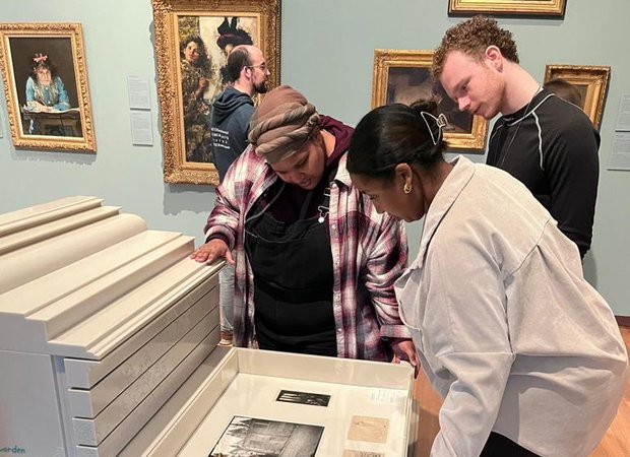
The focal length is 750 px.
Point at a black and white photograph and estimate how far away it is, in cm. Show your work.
Pixel: (303, 398)
Edges: (277, 395), (329, 400)
Size in pixels = sqrt((329 - 277)**2 + (400 - 395)**2) = 52 px
Real size ~ 15.7 cm
Depth = focal length * real size / size in pixels = 750 * 15.7 / 52 = 226.4 cm
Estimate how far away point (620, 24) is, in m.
4.229
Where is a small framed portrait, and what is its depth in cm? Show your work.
Pixel: (421, 84)
Edges: (374, 53), (485, 145)
Size in pixels = sqrt((485 - 374)**2 + (145 - 53)**2) = 144 px
Real size ~ 86.0 cm
Depth = focal length * real size / size in pixels = 750 * 86.0 / 144 = 447.9 cm
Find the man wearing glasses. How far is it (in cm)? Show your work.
Pixel: (235, 142)
Edges: (221, 343), (243, 45)
Size in pixels = sqrt((243 - 221)**2 + (343 - 45)**2) = 299 px
Real size ~ 153.3 cm
Depth = focal length * real size / size in pixels = 750 * 153.3 / 299 = 384.5 cm
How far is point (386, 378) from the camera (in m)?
2.332
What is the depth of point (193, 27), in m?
4.539
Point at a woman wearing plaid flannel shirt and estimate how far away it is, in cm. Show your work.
Pixel: (307, 241)
Edges: (260, 105), (345, 356)
Size in pixels = sqrt((345 - 260)**2 + (356 - 105)**2) = 265 px
Real size ~ 85.5 cm
Depth = focal length * real size / size in pixels = 750 * 85.5 / 265 = 242.0 cm
